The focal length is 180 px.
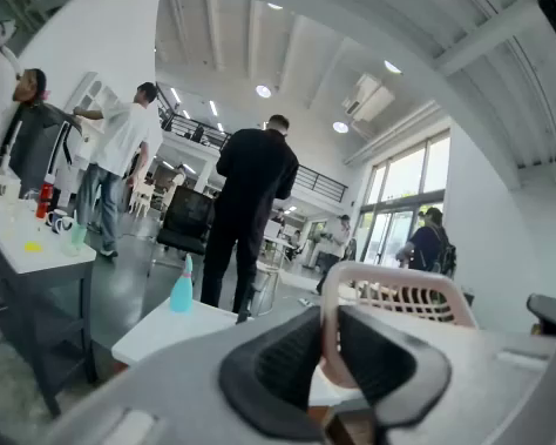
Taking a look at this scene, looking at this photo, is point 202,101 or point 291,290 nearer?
point 291,290

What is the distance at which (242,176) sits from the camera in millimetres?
1217

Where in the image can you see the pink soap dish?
(399, 295)

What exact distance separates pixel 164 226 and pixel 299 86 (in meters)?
6.035

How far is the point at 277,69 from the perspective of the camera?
4.947m

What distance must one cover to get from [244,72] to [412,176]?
6.954 metres

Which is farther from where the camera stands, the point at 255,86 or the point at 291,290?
the point at 255,86

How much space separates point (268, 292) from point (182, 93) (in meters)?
7.914

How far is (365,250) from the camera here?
4717mm

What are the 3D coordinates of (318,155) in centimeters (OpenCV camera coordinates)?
(147.0, -257.2, 636.4)

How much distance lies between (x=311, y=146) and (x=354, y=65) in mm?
3195

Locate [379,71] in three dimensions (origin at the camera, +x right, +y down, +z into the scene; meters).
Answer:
(2.438, -4.093, 3.278)

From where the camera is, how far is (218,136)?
21.490ft

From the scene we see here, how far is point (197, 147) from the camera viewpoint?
244.27 inches

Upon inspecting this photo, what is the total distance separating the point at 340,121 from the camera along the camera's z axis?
18.783ft

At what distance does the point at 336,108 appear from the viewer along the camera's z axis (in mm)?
5322

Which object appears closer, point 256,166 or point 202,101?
point 256,166

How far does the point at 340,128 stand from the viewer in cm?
513.7
